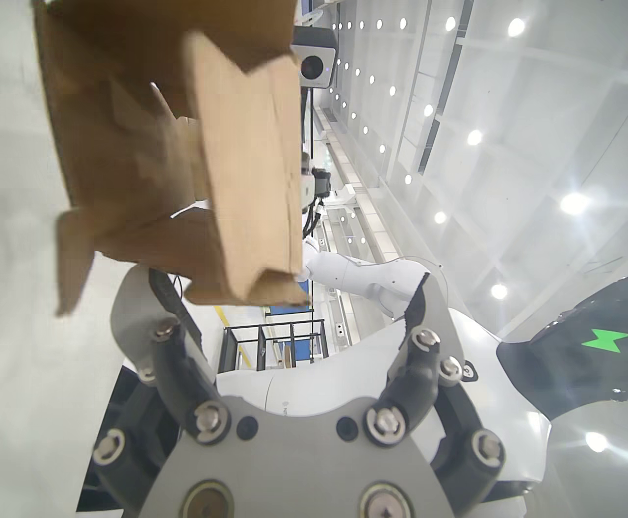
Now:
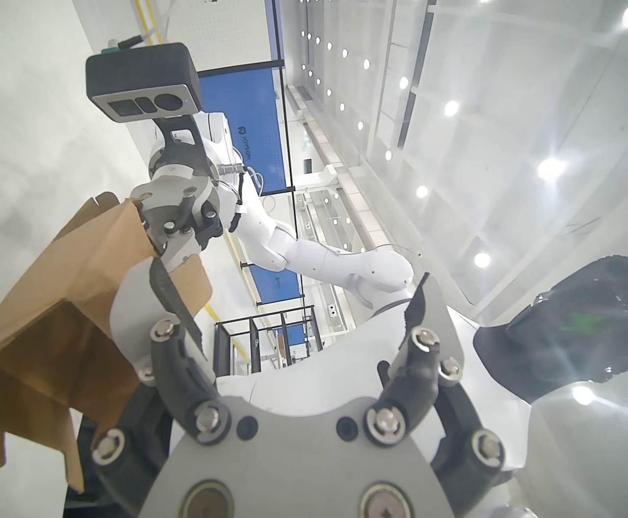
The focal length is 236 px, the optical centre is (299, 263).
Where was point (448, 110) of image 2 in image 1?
[472, 139]
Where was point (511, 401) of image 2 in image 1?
[531, 412]
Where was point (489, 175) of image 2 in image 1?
[510, 205]
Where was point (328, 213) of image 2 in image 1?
[343, 231]
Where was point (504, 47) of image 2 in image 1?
[530, 82]
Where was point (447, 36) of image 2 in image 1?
[474, 68]
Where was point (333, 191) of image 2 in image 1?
[350, 210]
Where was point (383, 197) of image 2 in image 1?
[400, 220]
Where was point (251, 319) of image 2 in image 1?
[260, 327]
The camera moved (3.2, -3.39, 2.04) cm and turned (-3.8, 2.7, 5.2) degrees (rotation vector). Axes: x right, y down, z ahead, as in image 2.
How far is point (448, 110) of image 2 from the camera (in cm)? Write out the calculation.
In image 1: (472, 139)
Lens distortion: too large to triangulate
Depth: about 386.3 cm
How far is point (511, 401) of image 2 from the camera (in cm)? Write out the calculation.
In image 1: (531, 412)
Lens distortion: too large to triangulate
Depth: about 32.0 cm
